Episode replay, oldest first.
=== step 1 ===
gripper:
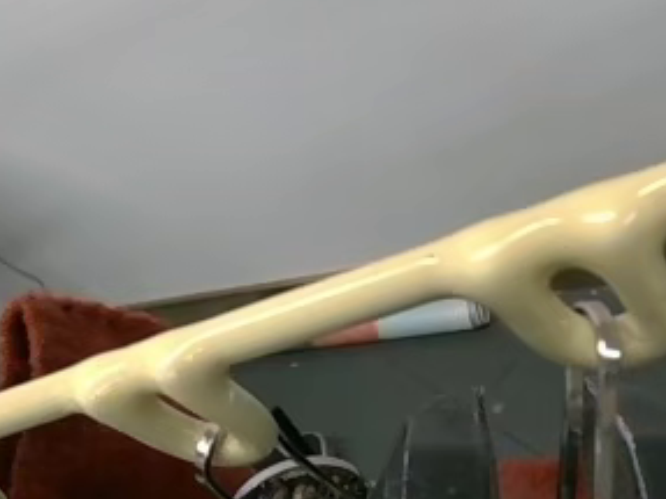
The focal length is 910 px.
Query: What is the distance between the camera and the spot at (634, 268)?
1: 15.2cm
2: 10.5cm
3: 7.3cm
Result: 3
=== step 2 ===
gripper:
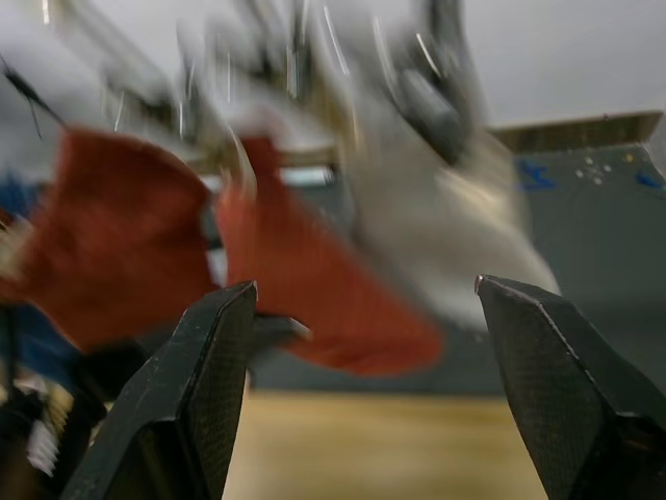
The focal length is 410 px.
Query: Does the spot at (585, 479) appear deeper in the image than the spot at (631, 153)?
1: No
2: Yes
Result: 1
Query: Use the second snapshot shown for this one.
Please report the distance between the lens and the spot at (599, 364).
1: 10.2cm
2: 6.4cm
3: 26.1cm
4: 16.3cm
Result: 2
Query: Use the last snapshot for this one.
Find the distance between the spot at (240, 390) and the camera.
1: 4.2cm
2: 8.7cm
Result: 2
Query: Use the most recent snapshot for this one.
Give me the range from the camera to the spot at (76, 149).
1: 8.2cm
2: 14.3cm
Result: 2
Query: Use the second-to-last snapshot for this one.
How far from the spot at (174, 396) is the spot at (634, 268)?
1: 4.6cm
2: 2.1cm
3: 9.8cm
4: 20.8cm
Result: 1
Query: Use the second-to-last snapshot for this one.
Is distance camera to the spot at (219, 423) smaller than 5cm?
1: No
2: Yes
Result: 1
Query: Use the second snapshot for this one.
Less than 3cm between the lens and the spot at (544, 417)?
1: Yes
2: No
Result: 2
